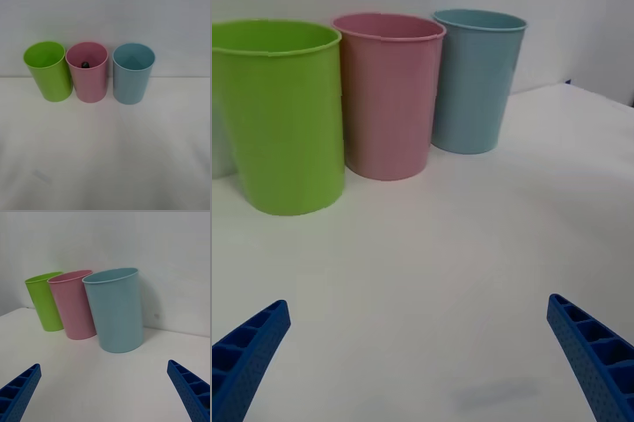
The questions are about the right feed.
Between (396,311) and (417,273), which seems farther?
(417,273)

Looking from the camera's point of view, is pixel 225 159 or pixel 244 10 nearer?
pixel 244 10

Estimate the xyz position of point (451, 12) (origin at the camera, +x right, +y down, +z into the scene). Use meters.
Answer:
(0.053, -0.365, 0.631)

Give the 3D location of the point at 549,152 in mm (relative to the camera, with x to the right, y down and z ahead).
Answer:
(257, -119, 704)

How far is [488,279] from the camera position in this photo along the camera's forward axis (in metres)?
0.426

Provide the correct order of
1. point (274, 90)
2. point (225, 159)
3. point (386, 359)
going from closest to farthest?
point (386, 359) → point (274, 90) → point (225, 159)

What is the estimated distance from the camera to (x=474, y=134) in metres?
0.644

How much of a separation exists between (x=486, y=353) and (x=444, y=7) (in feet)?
1.979

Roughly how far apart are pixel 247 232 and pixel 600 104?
93.3 cm

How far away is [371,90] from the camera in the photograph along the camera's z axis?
1.577 ft

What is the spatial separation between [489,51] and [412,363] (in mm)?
470

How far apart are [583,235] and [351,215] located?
34.1 cm

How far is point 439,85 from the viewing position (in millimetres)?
604

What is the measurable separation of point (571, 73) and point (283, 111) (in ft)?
3.102

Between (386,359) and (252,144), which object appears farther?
(252,144)

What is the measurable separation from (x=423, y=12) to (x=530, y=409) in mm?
632

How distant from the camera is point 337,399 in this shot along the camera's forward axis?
0.305m

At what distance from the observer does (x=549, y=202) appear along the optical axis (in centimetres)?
56.4

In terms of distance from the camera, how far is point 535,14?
805 millimetres

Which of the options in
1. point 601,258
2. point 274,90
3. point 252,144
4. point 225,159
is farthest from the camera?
point 225,159

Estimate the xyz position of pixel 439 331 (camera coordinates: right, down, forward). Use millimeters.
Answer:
(17, 127, 365)

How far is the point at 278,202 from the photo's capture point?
0.477 metres

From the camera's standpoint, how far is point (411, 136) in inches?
21.29
